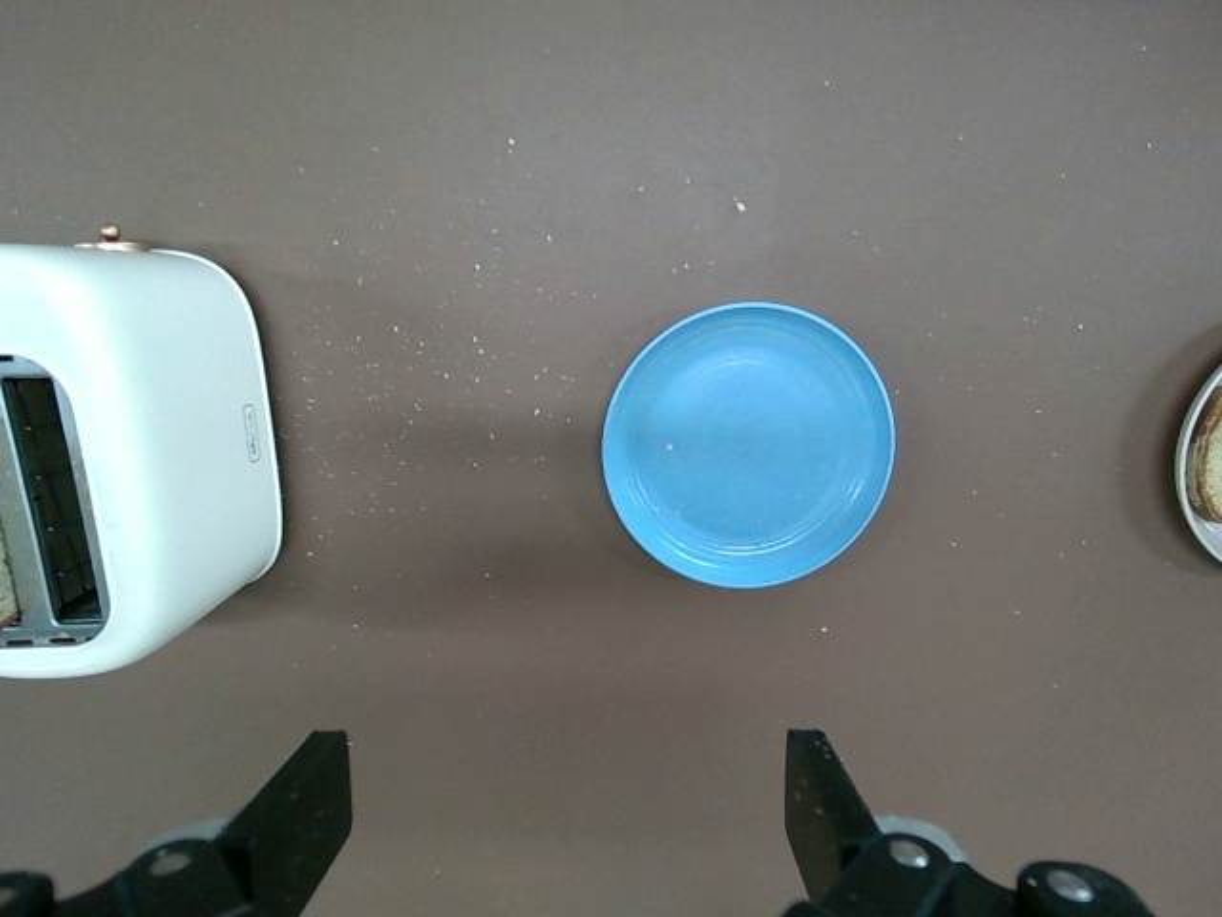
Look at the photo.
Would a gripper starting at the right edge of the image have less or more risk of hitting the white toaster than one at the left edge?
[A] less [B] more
[A]
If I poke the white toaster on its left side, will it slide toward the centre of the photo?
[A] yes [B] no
[A]
